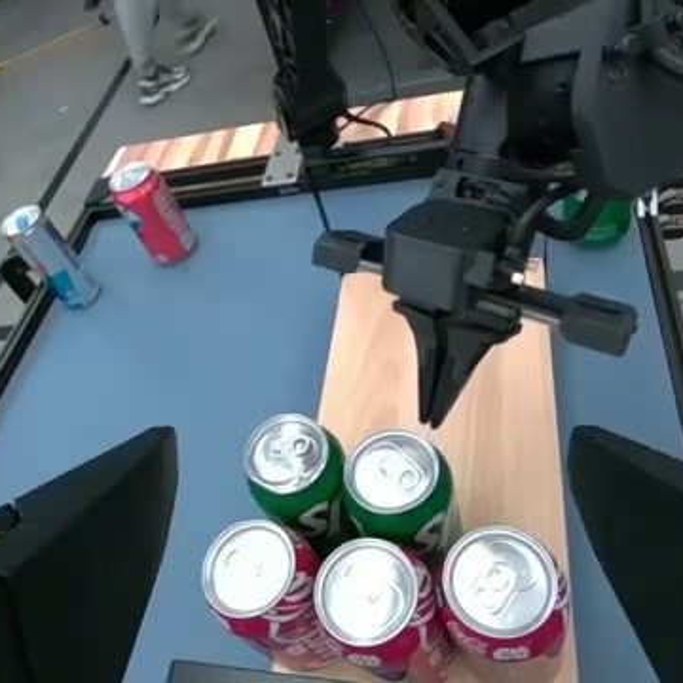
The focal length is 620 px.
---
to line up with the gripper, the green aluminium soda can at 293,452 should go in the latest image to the right.
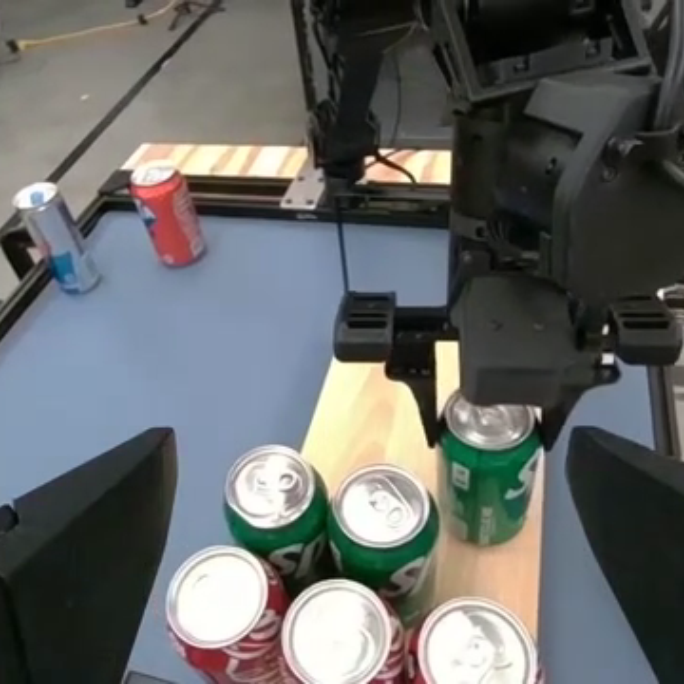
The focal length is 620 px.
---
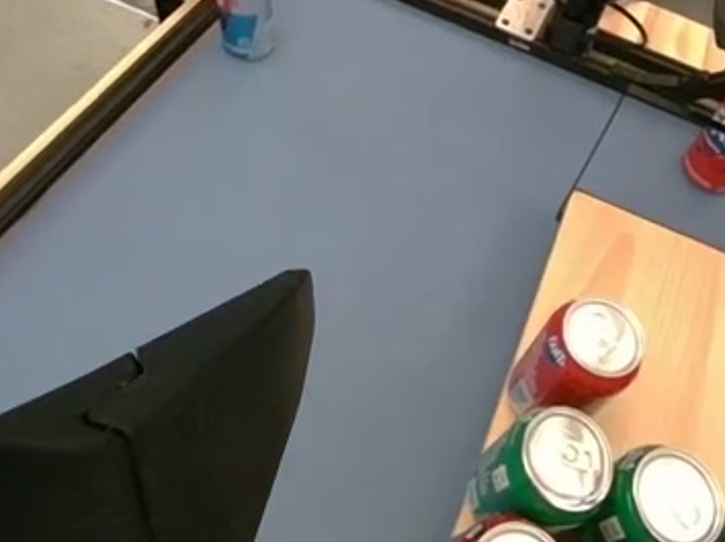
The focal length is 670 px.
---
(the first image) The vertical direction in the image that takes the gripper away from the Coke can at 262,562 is up.
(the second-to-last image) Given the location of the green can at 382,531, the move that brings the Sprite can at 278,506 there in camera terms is 5.8 centimeters right, 1.0 centimeters down and 1.4 centimeters back.
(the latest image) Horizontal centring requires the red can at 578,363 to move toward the left.
